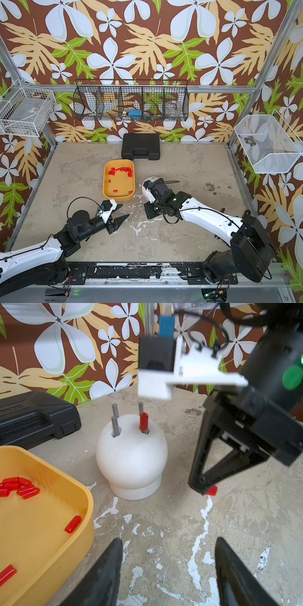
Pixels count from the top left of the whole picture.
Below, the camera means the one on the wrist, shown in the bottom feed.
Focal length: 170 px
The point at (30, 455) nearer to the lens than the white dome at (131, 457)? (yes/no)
no
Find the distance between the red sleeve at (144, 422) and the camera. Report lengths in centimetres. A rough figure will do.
I'd estimate 24 cm.
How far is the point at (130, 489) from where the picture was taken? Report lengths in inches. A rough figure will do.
Depth: 11 in.
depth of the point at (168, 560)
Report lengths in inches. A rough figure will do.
About 9 in.
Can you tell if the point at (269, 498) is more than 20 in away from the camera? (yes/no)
no
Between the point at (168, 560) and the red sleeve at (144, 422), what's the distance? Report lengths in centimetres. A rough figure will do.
Close to 18 cm.
